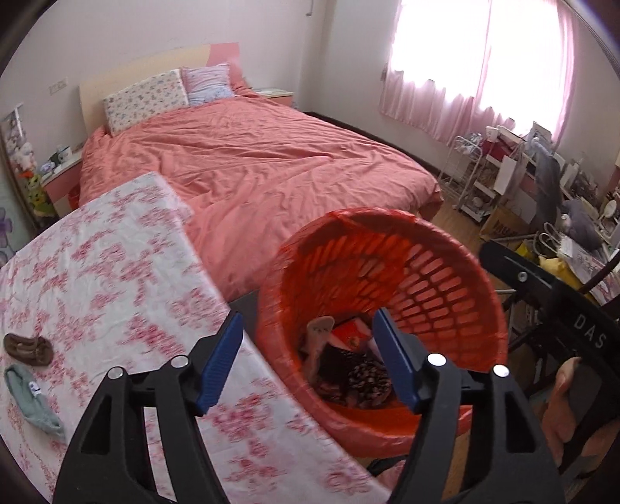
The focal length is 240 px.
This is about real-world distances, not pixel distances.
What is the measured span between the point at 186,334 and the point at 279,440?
10.6 cm

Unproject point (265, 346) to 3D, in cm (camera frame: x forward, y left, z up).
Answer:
(17.9, 3.4, -7.4)

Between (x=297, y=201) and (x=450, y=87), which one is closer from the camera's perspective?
(x=297, y=201)

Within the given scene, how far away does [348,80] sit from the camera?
220.5cm

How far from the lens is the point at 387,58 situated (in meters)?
1.743

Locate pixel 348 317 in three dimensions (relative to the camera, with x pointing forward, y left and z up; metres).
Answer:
(0.446, -0.076, -0.125)

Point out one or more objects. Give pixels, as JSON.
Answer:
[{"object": "floral table", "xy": [97, 279]}]

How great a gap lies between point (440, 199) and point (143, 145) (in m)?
1.620

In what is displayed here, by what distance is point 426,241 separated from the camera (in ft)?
0.994

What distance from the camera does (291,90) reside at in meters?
2.420

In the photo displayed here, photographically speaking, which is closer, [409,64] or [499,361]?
[499,361]

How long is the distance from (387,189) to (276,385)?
80.6 centimetres

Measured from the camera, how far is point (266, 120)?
126.5 centimetres

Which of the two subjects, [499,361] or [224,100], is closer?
[499,361]

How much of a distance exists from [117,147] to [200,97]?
2.808 ft

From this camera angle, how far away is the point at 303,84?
2.454 metres

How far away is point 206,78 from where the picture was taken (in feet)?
4.892

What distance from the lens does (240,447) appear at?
0.372 feet
